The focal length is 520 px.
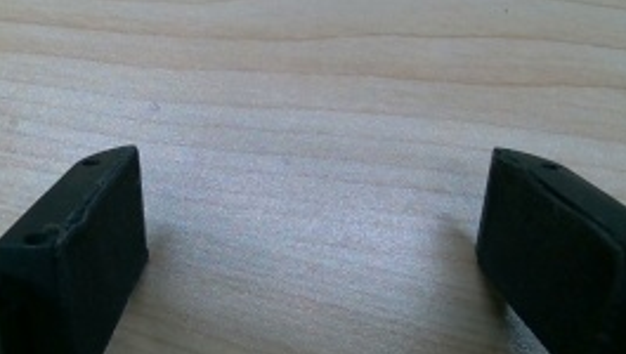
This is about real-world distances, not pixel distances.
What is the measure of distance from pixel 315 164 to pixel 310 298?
30 millimetres

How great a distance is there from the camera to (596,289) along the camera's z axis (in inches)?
2.61

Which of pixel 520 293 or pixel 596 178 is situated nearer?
pixel 520 293

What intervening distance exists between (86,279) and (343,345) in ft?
0.17

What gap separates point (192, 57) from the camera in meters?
0.13

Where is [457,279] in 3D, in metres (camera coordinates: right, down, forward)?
(0.028, 0.020, 0.105)

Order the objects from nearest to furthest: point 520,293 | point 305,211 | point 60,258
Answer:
point 60,258 → point 520,293 → point 305,211

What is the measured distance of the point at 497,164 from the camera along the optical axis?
3.38 inches

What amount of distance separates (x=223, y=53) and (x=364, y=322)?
73 mm

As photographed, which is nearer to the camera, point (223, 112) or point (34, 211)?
point (34, 211)

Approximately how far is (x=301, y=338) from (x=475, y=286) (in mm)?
36

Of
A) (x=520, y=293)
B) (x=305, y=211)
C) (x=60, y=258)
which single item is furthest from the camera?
(x=305, y=211)

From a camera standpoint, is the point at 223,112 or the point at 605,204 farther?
the point at 223,112

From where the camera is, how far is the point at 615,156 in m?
0.12

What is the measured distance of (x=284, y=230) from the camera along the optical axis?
4.22 inches

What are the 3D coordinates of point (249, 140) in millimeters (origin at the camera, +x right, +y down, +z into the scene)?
(-15, -8, 116)

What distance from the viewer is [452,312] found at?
10.2 cm

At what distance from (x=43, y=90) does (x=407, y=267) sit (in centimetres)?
9.3

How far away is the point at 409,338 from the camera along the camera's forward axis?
9.9 centimetres

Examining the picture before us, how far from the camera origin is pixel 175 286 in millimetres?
100

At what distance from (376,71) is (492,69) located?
2.9cm

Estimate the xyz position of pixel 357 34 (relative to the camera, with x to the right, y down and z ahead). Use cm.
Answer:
(1.1, -3.7, 13.3)

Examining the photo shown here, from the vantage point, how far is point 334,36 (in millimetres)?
132
